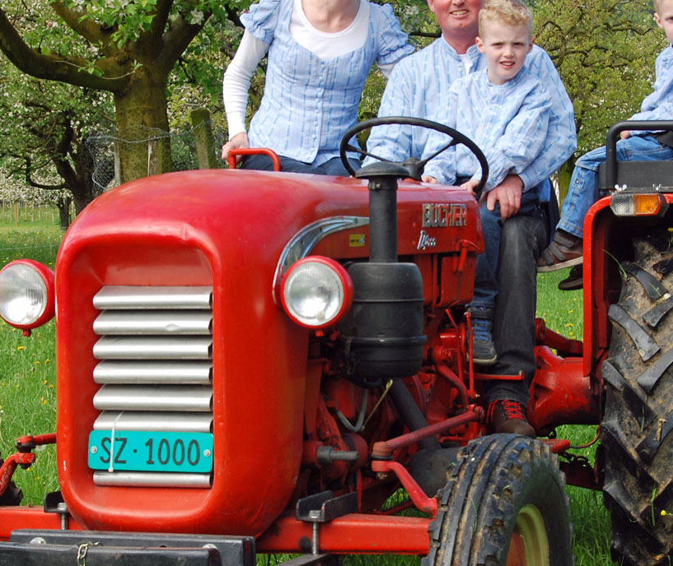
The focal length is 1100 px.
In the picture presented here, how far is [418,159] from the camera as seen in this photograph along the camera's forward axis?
4.05m

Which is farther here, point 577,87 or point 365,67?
point 577,87

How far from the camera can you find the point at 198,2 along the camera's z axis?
10.00m

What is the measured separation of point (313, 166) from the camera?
4.26 metres

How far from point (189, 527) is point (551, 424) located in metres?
1.95

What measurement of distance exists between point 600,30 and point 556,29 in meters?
2.42

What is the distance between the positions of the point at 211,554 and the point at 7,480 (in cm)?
95

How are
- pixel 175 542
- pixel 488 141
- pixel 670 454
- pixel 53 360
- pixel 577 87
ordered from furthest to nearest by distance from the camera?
pixel 577 87
pixel 53 360
pixel 488 141
pixel 670 454
pixel 175 542

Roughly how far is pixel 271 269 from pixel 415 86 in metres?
1.80

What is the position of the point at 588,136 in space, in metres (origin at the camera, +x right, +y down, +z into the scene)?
(5.14, -3.00, 22.58)

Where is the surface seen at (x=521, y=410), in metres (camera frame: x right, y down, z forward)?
(0.63, 0.43, 3.76)

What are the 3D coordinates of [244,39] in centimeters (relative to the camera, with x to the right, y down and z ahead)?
(-38, -100, 448)

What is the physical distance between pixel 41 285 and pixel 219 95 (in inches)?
422

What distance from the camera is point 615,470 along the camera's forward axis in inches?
131

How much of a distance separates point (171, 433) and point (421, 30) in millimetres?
8518

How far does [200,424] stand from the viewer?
8.34 feet

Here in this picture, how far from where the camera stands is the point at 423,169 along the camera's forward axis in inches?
157

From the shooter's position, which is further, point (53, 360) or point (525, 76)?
point (53, 360)

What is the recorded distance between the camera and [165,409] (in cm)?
258

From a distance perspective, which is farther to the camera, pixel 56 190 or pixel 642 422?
pixel 56 190

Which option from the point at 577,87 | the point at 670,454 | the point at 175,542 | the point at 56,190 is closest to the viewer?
the point at 175,542

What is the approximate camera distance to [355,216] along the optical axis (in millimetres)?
2963

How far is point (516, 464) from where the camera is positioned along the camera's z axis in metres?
2.62
